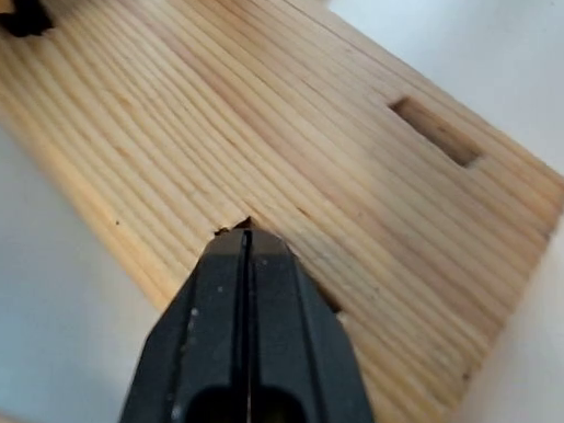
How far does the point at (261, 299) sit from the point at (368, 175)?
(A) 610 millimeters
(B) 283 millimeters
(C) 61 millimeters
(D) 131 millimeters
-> C
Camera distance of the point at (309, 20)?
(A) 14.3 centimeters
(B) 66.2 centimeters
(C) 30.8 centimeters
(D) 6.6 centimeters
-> A
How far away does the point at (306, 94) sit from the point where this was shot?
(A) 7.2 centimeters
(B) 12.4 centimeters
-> B
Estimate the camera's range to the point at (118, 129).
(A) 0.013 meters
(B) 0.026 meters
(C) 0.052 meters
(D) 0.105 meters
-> D
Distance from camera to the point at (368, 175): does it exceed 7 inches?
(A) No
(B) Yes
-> A
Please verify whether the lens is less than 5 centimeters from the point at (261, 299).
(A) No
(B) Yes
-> A
